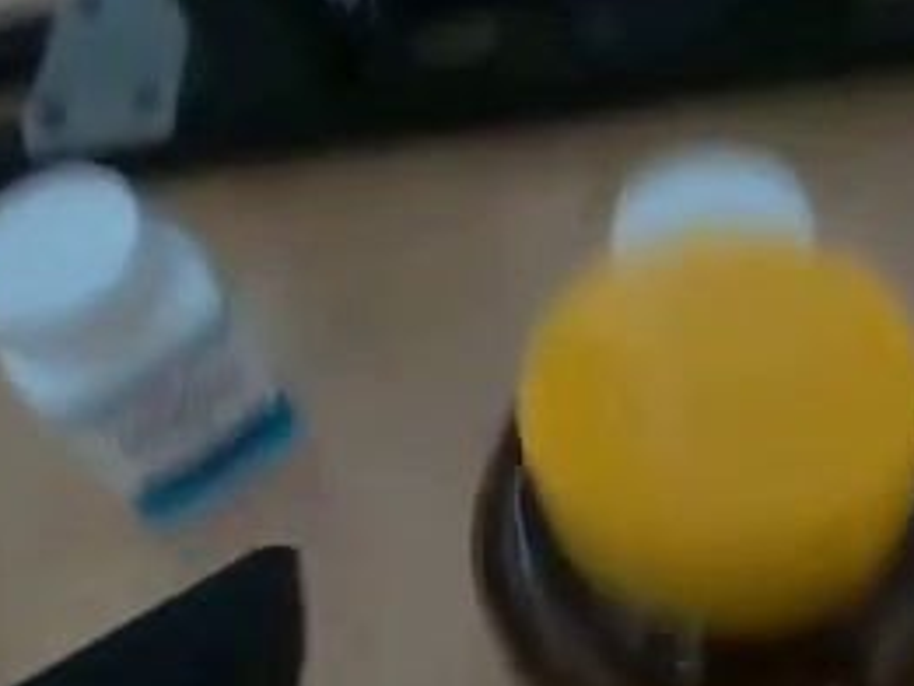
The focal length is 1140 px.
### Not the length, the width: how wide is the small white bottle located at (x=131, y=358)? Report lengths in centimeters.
4.8

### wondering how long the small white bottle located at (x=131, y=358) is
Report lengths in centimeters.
8.8

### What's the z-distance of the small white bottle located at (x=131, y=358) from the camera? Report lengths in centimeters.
23.3

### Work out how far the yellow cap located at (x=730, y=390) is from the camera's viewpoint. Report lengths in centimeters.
11.5

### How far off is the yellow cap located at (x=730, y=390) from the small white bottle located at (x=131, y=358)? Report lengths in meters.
0.156

